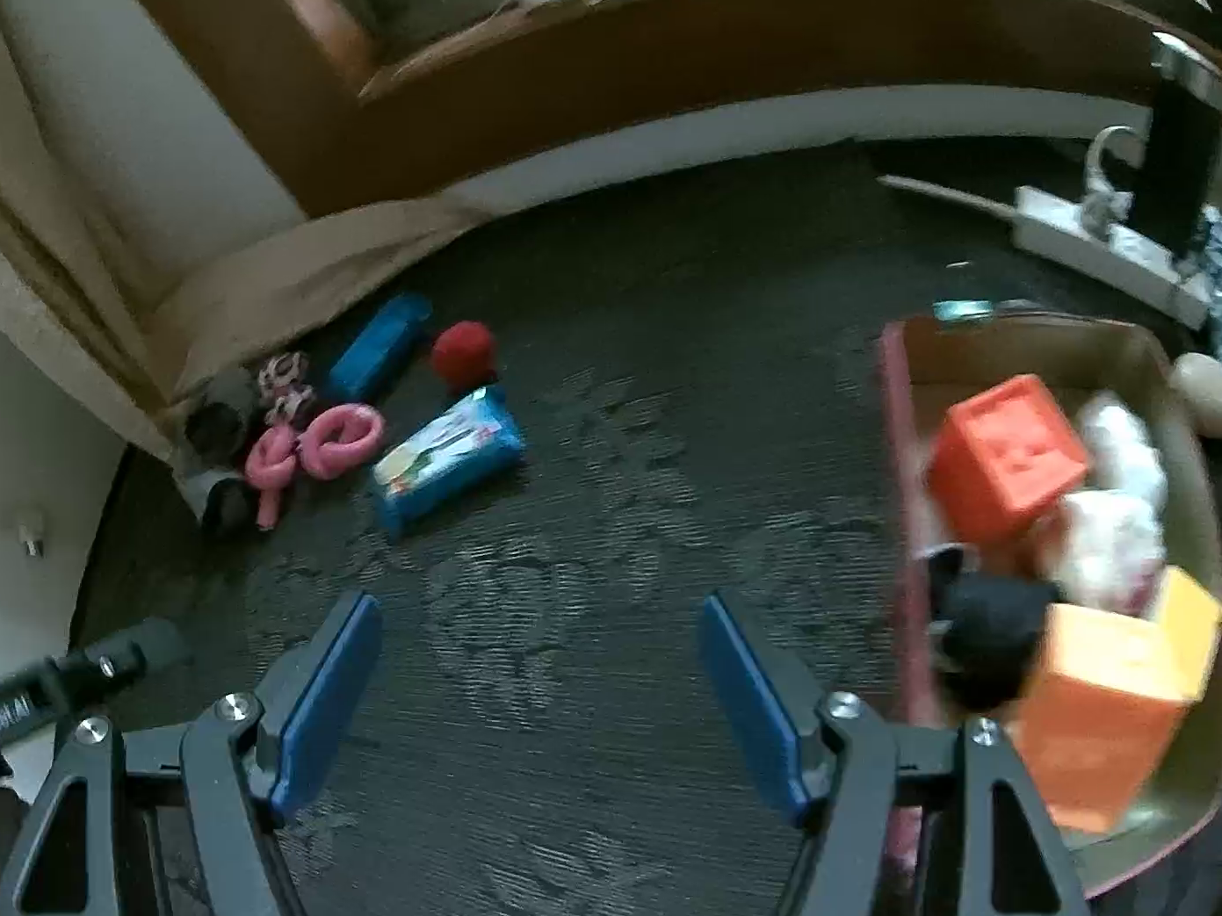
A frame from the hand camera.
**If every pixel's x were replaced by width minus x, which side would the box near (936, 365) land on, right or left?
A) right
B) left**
B

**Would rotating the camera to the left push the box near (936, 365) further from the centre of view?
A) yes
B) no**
A

